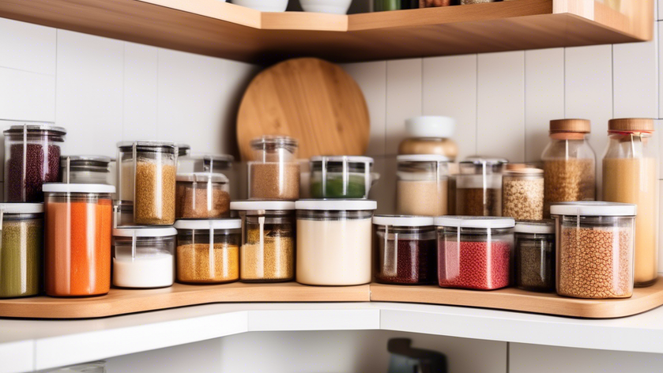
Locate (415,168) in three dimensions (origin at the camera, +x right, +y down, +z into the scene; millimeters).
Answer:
(166, -35, 1281)

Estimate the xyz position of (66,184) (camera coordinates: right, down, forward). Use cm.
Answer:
(-42, 0, 102)

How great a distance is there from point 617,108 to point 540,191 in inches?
11.0

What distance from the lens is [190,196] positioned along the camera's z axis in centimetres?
120

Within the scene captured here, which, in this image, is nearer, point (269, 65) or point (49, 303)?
point (49, 303)

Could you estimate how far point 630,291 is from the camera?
40.8 inches

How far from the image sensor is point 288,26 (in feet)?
4.11

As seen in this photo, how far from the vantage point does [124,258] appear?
1116 mm

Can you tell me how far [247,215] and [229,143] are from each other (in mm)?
377

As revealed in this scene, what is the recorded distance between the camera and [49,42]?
1.22 meters

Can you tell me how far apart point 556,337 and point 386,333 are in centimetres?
40

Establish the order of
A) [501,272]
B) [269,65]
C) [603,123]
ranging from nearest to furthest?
1. [501,272]
2. [603,123]
3. [269,65]

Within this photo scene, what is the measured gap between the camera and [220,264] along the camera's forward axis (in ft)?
3.85

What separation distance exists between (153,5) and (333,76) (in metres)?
0.51

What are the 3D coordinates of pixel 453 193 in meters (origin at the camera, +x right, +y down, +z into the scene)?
(0.25, 0.01, 1.31)

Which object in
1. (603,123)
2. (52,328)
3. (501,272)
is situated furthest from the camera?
(603,123)

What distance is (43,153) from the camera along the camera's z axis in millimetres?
1097

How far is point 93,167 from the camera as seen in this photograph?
1147 millimetres

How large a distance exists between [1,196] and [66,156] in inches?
6.0

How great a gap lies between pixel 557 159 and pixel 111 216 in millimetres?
821

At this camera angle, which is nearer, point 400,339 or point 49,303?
point 49,303

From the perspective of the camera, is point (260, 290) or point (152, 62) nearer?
point (260, 290)

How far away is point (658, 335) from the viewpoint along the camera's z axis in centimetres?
94
